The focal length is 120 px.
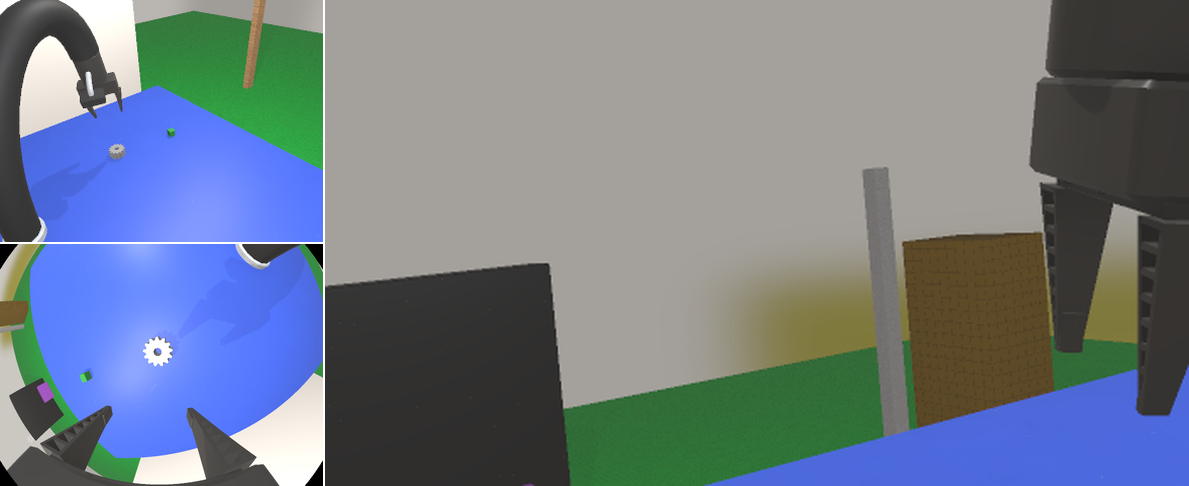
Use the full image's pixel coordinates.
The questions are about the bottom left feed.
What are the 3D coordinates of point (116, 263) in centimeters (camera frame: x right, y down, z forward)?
(-9.7, -22.0, 17.1)

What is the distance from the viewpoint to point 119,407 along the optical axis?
27.0 cm

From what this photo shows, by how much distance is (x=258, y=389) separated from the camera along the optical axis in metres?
0.208

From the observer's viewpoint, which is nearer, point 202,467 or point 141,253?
point 141,253

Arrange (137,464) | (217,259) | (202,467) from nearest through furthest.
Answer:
1. (217,259)
2. (202,467)
3. (137,464)

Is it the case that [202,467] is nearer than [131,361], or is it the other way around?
[131,361]

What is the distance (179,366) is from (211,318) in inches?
4.31

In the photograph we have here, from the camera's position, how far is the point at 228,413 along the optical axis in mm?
236

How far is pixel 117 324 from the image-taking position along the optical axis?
0.692 ft

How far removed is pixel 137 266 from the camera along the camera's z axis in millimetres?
172

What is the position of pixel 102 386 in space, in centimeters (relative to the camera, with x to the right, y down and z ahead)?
(-14.6, 5.3, 25.9)

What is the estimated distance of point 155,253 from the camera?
0.159 m

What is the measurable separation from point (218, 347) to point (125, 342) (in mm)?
180

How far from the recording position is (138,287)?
7.31 inches

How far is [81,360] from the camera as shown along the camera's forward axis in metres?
0.247

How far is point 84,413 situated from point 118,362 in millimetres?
242

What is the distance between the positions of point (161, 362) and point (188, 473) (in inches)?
18.69
